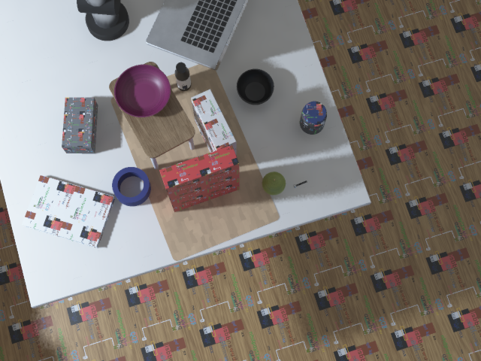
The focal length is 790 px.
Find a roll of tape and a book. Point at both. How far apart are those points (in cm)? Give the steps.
Roll of tape: at (128, 174), depth ≈ 233.8 cm
Book: at (68, 211), depth ≈ 231.8 cm
Difference across the image ≈ 20.3 cm
Depth difference = 233.8 - 231.8 = 2.0 cm
Distance = sqrt(difference across the image^2 + depth difference^2) = sqrt(20.3^2 + 2.0^2) = 20.4 cm
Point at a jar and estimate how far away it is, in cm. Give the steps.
Position in the image: (313, 117)
Edges: (308, 133), (318, 101)
Apparent span = sqrt((318 - 308)^2 + (133 - 101)^2) = 34 px
Physical span ≈ 10.3 cm
Depth = focal length * physical span / apparent span = 790 * 10.3 / 34 = 239.3 cm
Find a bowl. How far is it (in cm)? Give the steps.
Position in the image: (255, 86)
Edges: (242, 73), (268, 99)
Apparent span = sqrt((268 - 242)^2 + (99 - 73)^2) = 37 px
Physical span ≈ 11.0 cm
Depth = focal length * physical span / apparent span = 790 * 11.0 / 37 = 234.9 cm
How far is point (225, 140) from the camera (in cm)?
218.3
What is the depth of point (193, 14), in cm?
249.1
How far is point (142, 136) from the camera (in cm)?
221.7
